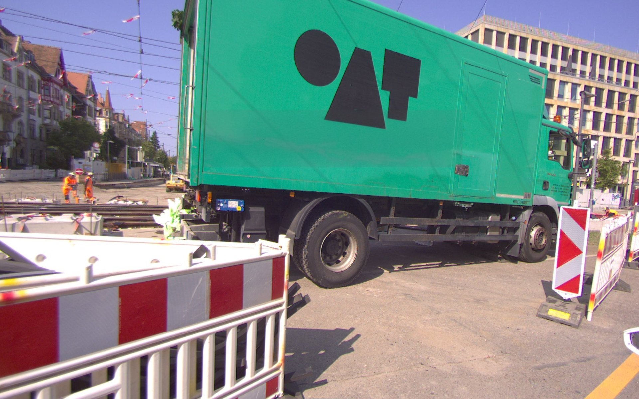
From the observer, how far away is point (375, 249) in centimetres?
638

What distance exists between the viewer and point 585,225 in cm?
409

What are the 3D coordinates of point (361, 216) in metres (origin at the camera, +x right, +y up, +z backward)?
(0.57, -0.21, -4.70)

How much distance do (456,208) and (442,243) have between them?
1.79 metres

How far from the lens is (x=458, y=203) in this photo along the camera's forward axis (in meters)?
5.70

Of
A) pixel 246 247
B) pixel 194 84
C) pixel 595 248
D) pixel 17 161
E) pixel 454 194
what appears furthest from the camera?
pixel 17 161

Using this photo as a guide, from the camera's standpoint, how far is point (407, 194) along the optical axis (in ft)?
19.6

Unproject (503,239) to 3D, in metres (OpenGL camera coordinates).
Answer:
(3.62, -0.72, -6.54)

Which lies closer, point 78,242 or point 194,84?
point 194,84

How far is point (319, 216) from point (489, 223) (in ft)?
9.43

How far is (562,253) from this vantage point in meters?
4.13

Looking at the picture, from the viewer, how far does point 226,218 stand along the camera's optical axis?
12.9 ft

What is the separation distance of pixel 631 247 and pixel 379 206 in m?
6.34

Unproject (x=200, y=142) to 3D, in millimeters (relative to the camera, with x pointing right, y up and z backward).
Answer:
(-1318, 621, -3561)

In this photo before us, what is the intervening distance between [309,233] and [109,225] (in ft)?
18.7

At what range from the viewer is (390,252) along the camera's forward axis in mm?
6173

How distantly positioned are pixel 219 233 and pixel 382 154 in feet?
8.07

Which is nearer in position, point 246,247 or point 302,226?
point 302,226

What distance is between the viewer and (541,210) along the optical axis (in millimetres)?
4419

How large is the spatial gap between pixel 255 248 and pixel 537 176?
5.78m

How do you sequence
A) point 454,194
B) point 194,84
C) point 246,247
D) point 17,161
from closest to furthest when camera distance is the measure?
point 194,84 → point 454,194 → point 246,247 → point 17,161

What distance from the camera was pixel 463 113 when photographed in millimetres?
5306

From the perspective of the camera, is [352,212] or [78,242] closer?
[352,212]
